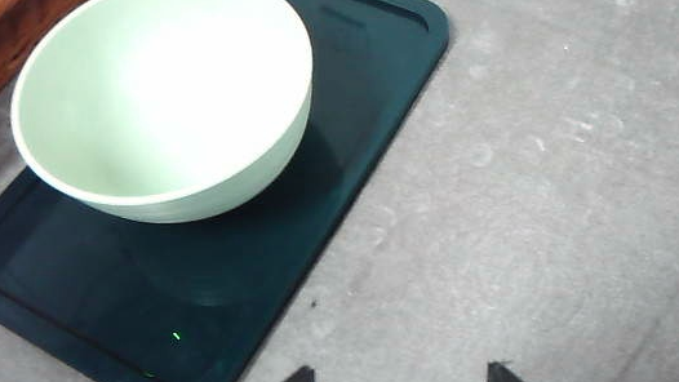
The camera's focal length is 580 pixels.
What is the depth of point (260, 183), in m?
0.260
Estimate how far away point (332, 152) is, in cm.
31.0
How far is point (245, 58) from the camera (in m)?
0.304
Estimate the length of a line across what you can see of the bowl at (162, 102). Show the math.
Actual size ≈ 12.7 cm
Edge pixels: (13, 96), (310, 96)
Apparent size = 310 - 13 = 297 px
